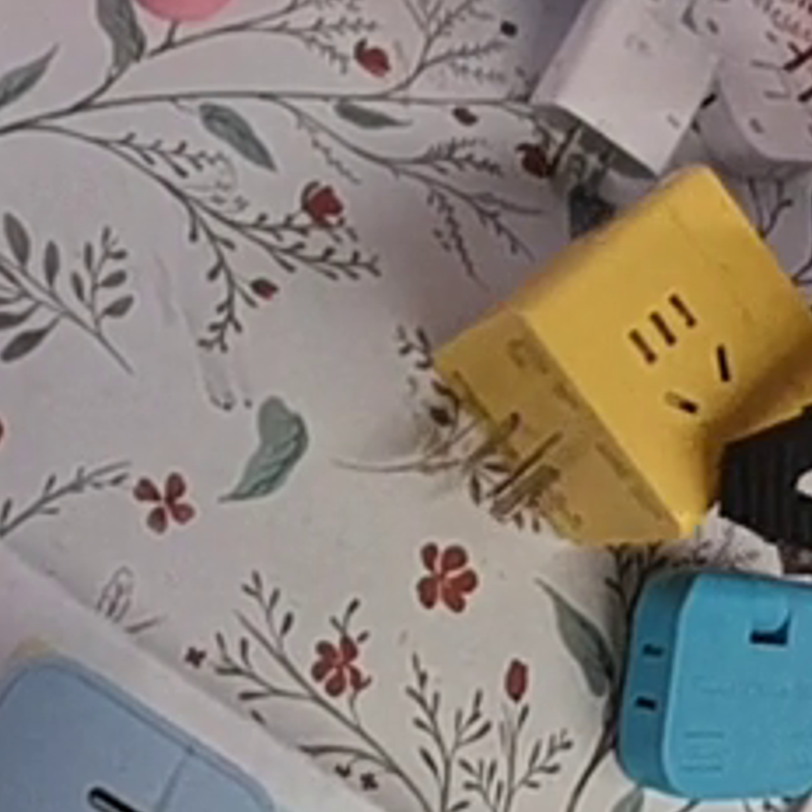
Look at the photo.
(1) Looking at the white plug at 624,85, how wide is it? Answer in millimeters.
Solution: 44 mm
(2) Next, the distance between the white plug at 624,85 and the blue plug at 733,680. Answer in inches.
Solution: 6.4 in
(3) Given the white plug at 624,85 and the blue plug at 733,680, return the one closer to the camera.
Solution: The blue plug
